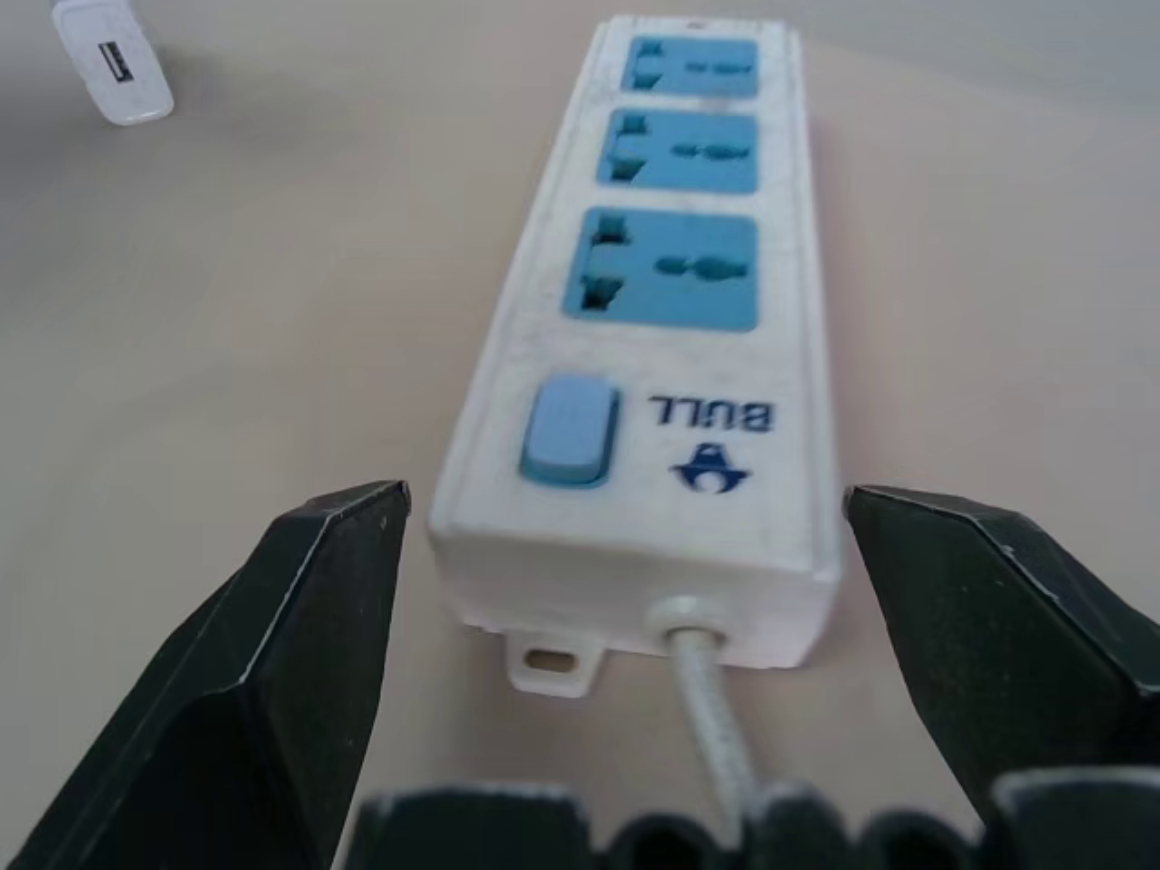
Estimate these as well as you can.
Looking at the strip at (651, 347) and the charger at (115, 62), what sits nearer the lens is the strip.
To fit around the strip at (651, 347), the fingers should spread 65 millimetres.
